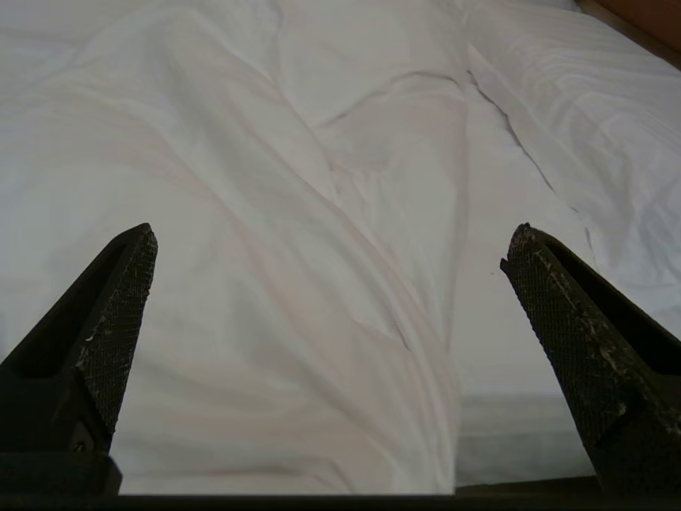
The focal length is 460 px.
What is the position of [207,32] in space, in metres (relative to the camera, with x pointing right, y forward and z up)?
(-0.157, 0.525, 0.263)

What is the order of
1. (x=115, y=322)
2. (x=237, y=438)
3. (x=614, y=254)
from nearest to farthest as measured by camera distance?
(x=115, y=322) < (x=237, y=438) < (x=614, y=254)

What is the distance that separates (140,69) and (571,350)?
47.6 cm

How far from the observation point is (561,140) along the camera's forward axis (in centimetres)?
69.9

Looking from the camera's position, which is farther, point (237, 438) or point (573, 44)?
point (573, 44)

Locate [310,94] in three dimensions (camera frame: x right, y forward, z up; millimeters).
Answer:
(-33, 488, 173)

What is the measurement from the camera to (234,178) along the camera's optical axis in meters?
0.371

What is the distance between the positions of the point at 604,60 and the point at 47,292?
920 millimetres

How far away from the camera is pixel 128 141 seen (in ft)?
1.193

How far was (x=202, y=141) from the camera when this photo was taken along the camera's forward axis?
1.279ft

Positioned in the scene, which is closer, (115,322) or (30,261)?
(115,322)

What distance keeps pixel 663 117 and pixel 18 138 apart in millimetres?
807

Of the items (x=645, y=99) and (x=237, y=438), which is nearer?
(x=237, y=438)

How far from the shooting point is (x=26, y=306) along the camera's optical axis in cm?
25.1

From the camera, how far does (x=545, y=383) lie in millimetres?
479

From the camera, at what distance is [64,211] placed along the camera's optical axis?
29.5 centimetres

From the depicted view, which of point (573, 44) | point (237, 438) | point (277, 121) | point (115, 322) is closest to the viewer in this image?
point (115, 322)

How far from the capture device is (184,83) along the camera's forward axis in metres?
0.443

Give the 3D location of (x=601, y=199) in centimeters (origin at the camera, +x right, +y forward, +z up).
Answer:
(34.3, 63.1, 7.4)

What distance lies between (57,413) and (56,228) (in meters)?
0.265

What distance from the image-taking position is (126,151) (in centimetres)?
35.5

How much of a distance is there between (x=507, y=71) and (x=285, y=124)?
1.807 ft

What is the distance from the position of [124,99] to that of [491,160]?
20.29 inches
